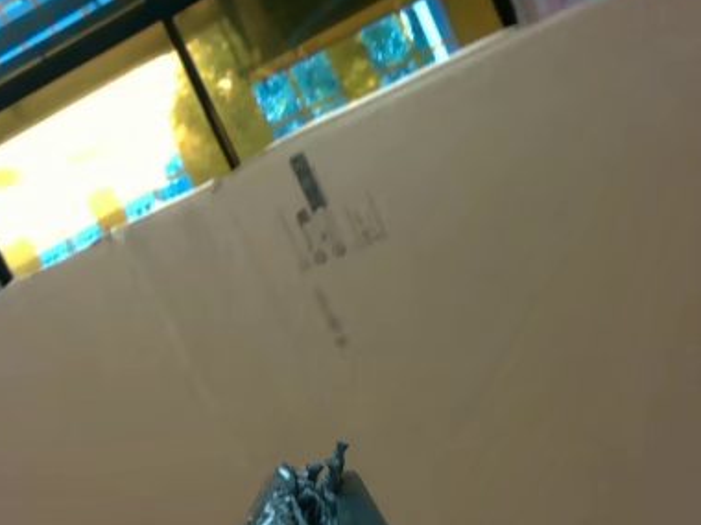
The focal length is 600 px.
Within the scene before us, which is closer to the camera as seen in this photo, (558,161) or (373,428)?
(558,161)

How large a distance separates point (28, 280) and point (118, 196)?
2.110m

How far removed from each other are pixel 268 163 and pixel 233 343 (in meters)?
0.221

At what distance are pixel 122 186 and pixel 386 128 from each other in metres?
2.324

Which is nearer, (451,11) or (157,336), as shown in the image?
(157,336)

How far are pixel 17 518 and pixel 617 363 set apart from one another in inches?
31.70

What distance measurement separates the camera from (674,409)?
0.674 m

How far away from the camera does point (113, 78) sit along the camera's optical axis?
8.666 feet

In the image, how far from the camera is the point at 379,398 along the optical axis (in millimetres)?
713

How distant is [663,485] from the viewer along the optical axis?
27.14 inches

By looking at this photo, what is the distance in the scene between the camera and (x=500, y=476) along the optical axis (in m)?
0.710

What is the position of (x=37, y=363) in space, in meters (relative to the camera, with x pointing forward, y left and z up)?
(0.757, 0.407, -0.132)

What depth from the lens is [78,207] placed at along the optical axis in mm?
2735

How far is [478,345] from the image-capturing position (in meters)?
0.690

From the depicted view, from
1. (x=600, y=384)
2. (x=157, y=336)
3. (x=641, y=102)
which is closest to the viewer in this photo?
(x=641, y=102)

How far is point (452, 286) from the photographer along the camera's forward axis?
26.89 inches

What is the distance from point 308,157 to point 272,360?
0.804 feet

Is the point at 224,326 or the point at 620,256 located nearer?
the point at 620,256

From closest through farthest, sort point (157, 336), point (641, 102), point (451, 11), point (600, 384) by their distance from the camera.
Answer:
point (641, 102), point (600, 384), point (157, 336), point (451, 11)

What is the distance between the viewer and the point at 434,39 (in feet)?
8.564

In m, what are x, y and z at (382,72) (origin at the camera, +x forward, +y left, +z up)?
(2.646, -0.139, 0.829)

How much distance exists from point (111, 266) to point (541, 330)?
515 mm

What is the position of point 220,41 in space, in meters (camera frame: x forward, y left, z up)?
(2.626, 0.571, 0.970)
